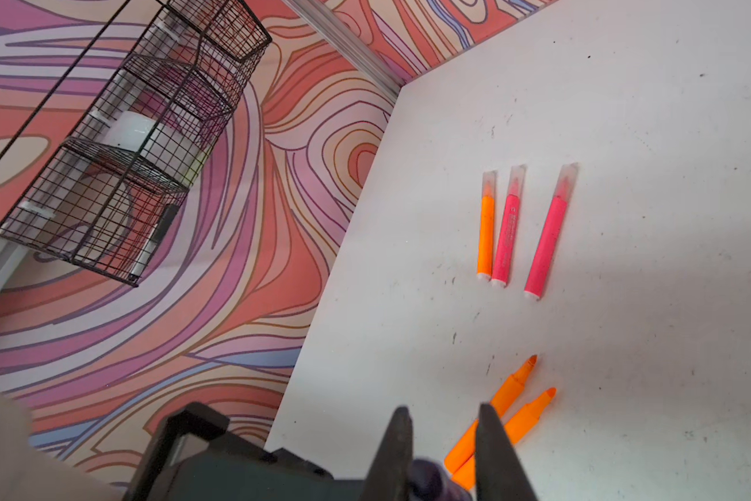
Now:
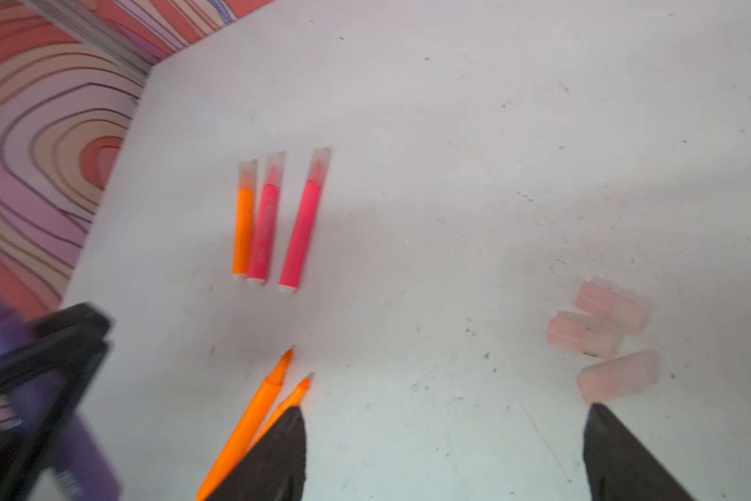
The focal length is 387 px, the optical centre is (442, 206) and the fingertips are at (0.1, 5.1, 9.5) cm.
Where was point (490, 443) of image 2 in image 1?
out of view
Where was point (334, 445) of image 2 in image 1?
[584, 462]
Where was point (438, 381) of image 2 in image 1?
[722, 437]
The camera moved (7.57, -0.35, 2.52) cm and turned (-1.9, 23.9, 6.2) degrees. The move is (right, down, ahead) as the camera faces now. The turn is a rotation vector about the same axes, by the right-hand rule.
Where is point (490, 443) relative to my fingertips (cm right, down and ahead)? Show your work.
Same point in image 1: out of view, so can't triangulate
Depth ≈ 23.8 cm
Right of the camera ≈ 3.0 cm
Down from the camera ≈ 13.6 cm
Offset = (right, down, depth) - fingertips = (3.0, 13.6, 23.8) - (0.1, 5.1, 9.5) = (2.9, 8.5, 14.3) cm
Between the fingers? no
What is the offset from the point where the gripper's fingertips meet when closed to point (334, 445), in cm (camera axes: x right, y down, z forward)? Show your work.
Same point in image 1: (584, 462)
Lens distortion: small
Without the rotation = (584, 462) rotated by (1.9, -23.9, -6.2) degrees = (439, 420)
Shift in x = 439 - 334 = 105 px
Pixels from centre = 439 - 442 = -3 px
Depth = (focal length * move right - pixels from centre * move ahead) / shift = (387 * 7.57 - (-3) * 2.52) / 105 = (2929.59 - (-7.56)) / 105 = 2937.15 / 105 = 28.0 cm
Right of the camera ≈ -7.7 cm
Down from the camera ≈ 16.1 cm
Offset = (right, down, depth) - fingertips = (-7.7, 16.1, 28.0) - (0.1, 5.1, 9.5) = (-7.8, 11.0, 18.5) cm
Between the fingers? no
